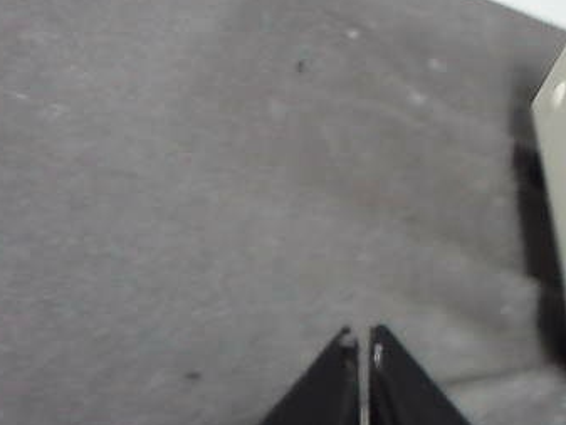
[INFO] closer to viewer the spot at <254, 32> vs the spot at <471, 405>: the spot at <471, 405>
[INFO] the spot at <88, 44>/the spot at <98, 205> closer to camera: the spot at <98, 205>
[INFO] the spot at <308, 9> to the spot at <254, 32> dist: 0.07m
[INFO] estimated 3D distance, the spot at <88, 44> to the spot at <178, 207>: 0.13m
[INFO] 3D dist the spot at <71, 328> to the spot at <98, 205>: 0.06m
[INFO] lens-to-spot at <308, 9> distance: 0.53m
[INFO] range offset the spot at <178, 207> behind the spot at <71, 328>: 0.06m
